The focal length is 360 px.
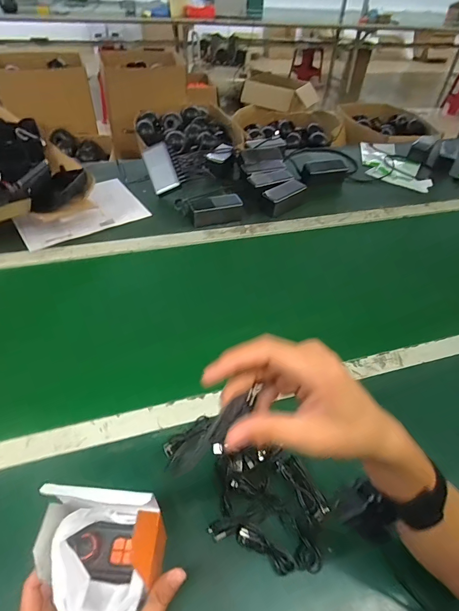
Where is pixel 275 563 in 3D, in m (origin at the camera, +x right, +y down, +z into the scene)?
(0.054, 0.300, 0.421)

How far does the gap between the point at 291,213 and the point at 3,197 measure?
30.51 inches

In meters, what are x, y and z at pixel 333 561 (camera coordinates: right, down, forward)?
(0.123, 0.303, 0.429)

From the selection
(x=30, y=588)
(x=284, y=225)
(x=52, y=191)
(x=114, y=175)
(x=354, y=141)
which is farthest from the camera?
(x=354, y=141)

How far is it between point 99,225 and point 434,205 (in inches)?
36.38

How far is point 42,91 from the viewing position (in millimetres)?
2187

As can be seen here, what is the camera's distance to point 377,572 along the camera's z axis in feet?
1.397

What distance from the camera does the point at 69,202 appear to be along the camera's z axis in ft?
2.547

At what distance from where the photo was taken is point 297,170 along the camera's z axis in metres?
1.099

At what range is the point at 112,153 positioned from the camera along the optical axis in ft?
6.573

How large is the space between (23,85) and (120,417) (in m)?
2.438

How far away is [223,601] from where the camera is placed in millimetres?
451

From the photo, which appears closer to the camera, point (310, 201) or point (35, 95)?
point (310, 201)

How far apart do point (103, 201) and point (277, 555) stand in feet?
2.738

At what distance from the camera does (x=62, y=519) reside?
33.5 cm

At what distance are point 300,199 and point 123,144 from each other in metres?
1.273

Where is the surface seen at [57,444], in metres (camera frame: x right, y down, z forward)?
(-0.240, 0.193, 0.505)

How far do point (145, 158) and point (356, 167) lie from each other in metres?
0.683

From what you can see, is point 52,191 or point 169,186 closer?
point 52,191

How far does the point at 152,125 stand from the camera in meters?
1.954

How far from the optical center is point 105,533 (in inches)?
14.12

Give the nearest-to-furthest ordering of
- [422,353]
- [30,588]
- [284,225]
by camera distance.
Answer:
[30,588]
[422,353]
[284,225]

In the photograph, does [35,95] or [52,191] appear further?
[35,95]
